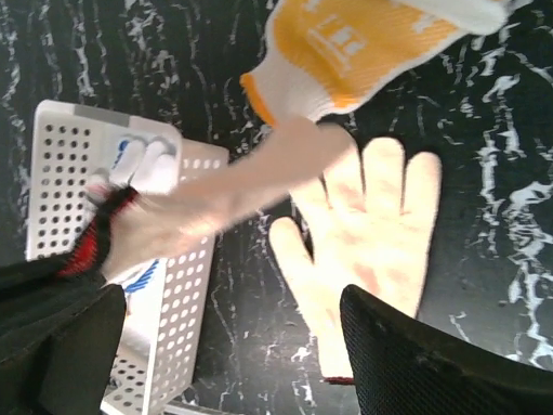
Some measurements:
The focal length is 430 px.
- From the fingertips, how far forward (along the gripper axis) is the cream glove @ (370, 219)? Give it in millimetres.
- 153 millimetres
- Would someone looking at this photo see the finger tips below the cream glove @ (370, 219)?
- yes
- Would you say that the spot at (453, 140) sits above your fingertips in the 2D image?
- yes
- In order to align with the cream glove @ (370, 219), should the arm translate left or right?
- right
